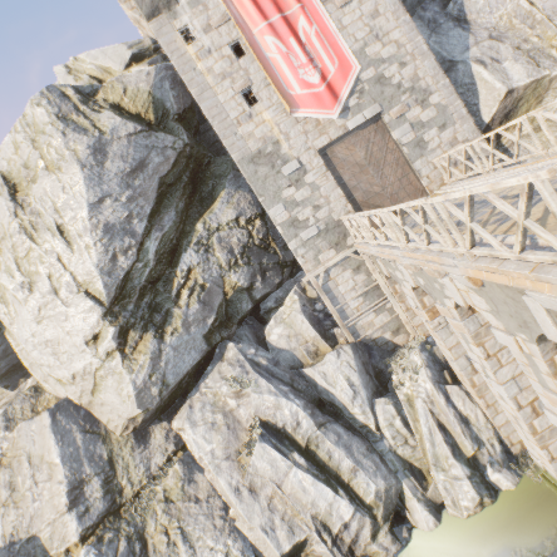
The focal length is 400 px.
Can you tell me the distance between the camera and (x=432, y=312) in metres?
12.8

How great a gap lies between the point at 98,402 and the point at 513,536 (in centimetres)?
1500

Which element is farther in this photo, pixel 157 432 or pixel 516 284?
pixel 157 432

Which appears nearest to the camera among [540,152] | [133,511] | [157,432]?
[540,152]

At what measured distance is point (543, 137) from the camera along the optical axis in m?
15.3

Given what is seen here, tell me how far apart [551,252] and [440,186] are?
12.5 m

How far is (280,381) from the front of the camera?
621 inches

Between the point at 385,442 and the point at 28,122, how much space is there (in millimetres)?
19706

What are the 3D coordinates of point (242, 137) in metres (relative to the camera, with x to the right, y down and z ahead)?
(-1.42, -5.67, 15.52)

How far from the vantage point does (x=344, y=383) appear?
50.1 feet

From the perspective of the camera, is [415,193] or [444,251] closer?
[444,251]

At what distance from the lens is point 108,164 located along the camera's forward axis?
1596 cm

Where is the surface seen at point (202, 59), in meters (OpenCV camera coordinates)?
(-3.01, -8.71, 15.17)

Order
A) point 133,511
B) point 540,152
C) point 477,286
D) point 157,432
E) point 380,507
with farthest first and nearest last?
point 157,432 > point 133,511 > point 380,507 > point 540,152 > point 477,286

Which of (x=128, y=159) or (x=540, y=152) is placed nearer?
(x=540, y=152)

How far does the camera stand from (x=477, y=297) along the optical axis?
25.6 feet

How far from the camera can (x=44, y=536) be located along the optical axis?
50.9ft

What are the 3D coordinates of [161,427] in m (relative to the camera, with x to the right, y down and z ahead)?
(-4.71, 5.87, 17.02)

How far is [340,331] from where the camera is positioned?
1669 centimetres

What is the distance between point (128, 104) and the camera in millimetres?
17622

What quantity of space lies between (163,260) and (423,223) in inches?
464

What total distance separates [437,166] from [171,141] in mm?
11161

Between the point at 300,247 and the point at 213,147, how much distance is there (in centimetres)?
677
